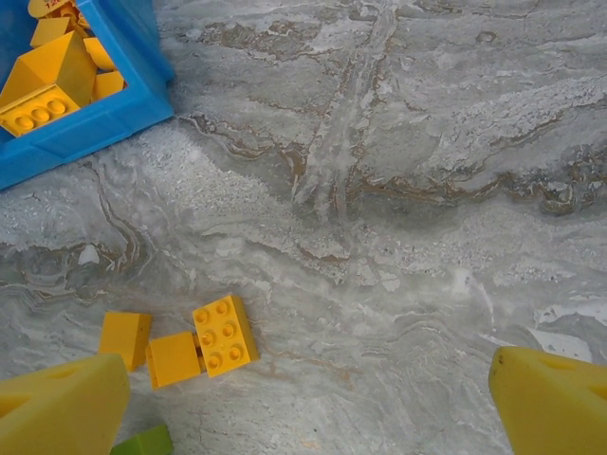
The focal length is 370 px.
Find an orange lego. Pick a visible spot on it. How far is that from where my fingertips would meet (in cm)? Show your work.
Where the fingertips would meet: at (308, 368), depth: about 9.3 cm
Orange lego: at (229, 346), depth: about 25.0 cm
Forward = object depth - fingertip depth = 25.0 - 9.3 = 15.7 cm
Right of the fingertips: about -5.2 cm
Down from the fingertips: about 4.5 cm
Distance = sqrt(forward^2 + right^2 + down^2) = sqrt(15.7^2 + (-5.2)^2 + 4.5^2) = 17.1 cm
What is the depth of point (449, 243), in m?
0.254
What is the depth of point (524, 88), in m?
0.271
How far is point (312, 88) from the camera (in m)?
0.315
